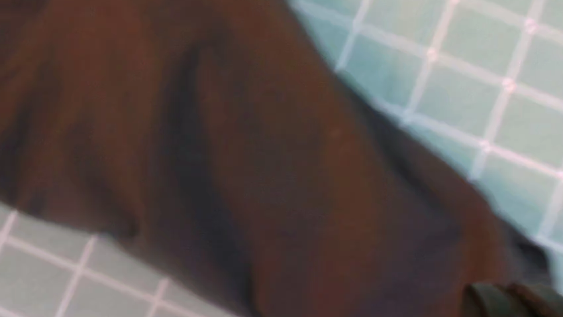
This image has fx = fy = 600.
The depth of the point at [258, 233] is 0.329 metres.
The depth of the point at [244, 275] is 0.329 metres.
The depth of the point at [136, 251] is 0.337 metres.
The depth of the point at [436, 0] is 0.362 metres.
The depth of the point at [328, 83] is 0.335 metres.
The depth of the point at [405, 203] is 0.325 metres.
